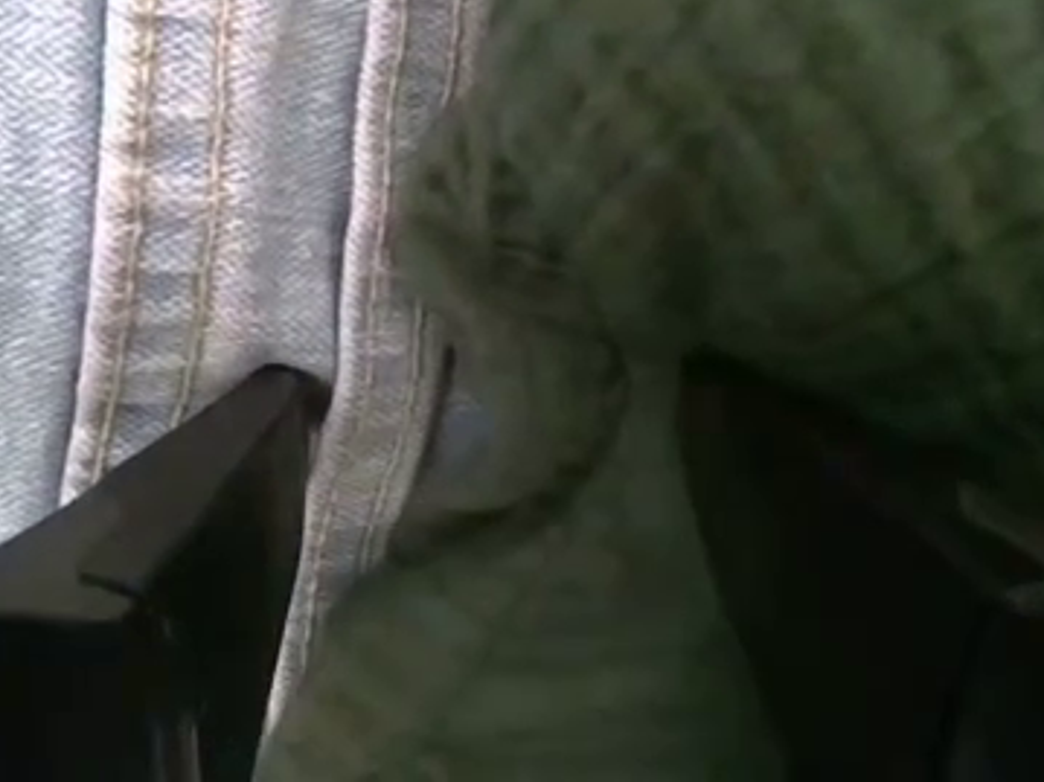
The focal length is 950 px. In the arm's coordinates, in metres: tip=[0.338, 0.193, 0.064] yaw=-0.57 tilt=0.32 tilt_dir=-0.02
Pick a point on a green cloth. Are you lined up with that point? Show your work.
Green cloth: at (888, 129)
Where the gripper would land: (491, 421)
Gap right in the image ≈ 0.019 m
Gap up in the image ≈ 0.036 m
Image right, in the arm's axes = (cos(yaw), sin(yaw)) = (cos(-0.57), sin(-0.57)) = (0.842, -0.540)
Image up, in the arm's axes = (-sin(yaw), cos(yaw)) = (0.540, 0.842)
Move = gap right · image right + gap up · image up = 0.019 · (0.842, -0.540) + 0.036 · (0.540, 0.842) = (0.035, 0.020) m
Goal = tip + move = (0.338, 0.193) + (0.035, 0.020) = (0.373, 0.213) m
Length of the move = √(0.035² + 0.020²) = 0.040 m
Lined up (within 0.02 m)? 0.040 ≥ 0.02, so no
